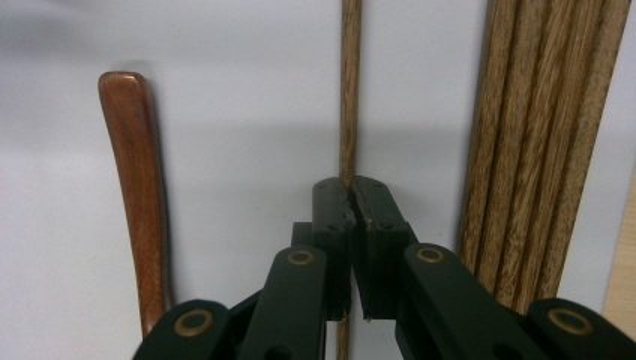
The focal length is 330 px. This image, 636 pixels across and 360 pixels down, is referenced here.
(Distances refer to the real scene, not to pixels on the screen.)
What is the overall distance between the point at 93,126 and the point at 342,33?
0.088 meters

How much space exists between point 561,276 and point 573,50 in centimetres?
7.4

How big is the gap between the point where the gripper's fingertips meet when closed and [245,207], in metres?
0.034

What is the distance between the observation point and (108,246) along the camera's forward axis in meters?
0.119

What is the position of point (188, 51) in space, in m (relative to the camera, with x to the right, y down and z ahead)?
(-0.041, -0.041, 0.103)

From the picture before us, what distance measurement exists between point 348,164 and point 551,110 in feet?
0.200

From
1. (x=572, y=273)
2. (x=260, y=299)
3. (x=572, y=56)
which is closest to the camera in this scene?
(x=260, y=299)

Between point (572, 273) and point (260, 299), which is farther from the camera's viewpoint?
point (572, 273)

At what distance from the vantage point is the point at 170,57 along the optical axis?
10.3 cm

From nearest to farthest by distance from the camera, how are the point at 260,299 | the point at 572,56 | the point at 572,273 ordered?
the point at 260,299 < the point at 572,56 < the point at 572,273

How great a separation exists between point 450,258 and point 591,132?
64 mm

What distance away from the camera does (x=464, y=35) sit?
0.097 m

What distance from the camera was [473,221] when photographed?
0.336ft

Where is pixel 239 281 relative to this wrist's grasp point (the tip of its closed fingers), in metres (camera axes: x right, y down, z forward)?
(-0.037, 0.028, 0.006)

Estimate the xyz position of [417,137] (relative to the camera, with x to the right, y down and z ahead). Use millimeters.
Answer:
(32, -14, 104)

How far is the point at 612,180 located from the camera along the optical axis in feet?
0.340

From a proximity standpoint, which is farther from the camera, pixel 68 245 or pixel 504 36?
pixel 68 245

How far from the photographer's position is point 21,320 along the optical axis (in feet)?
0.422

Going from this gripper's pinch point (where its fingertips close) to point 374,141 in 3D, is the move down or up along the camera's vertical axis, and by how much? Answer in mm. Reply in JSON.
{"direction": "up", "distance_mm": 21}

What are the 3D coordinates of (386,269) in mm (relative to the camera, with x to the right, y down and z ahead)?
(16, 20, 75)

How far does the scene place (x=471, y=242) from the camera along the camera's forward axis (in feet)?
0.341

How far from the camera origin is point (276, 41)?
10.0cm

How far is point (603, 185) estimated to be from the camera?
0.341 ft

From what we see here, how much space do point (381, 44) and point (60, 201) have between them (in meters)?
0.124

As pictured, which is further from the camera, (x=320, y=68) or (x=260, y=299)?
(x=320, y=68)

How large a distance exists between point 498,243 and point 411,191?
3.2 cm

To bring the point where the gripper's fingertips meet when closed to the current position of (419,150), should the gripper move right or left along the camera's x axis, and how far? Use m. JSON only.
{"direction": "right", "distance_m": 0.024}
